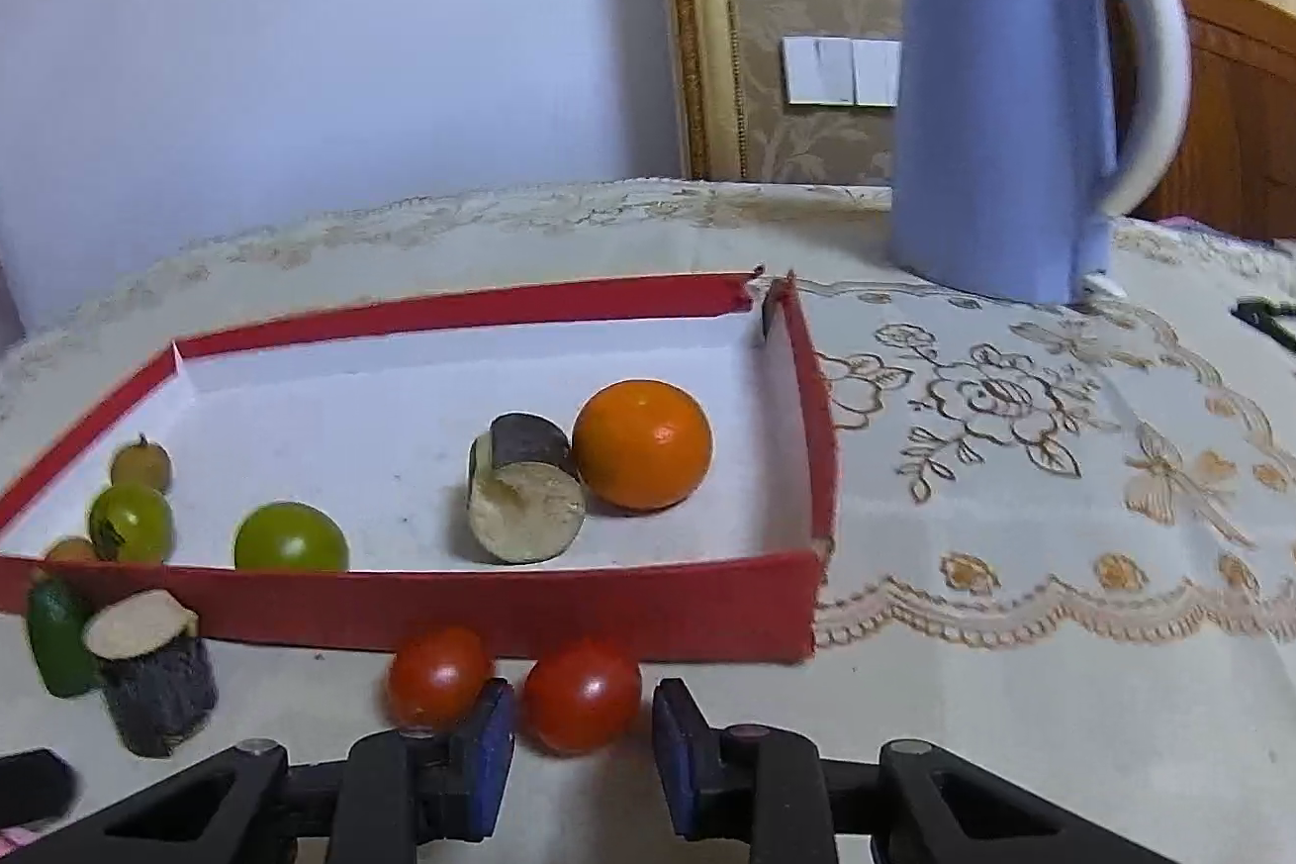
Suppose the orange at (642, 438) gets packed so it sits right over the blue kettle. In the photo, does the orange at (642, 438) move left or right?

right

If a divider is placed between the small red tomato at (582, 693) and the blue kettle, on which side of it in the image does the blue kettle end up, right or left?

right

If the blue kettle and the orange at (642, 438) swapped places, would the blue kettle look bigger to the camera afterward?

yes

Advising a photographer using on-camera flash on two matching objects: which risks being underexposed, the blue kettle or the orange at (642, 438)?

the blue kettle

